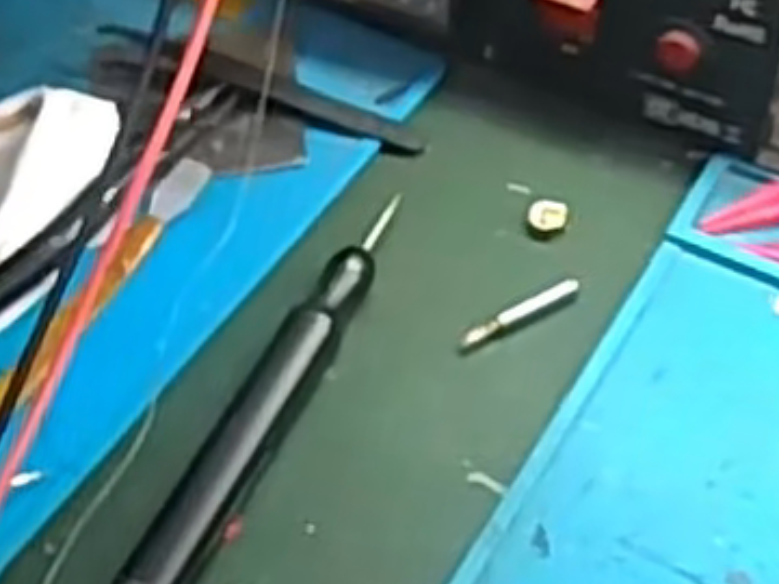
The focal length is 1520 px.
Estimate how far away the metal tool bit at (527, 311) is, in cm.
44.2
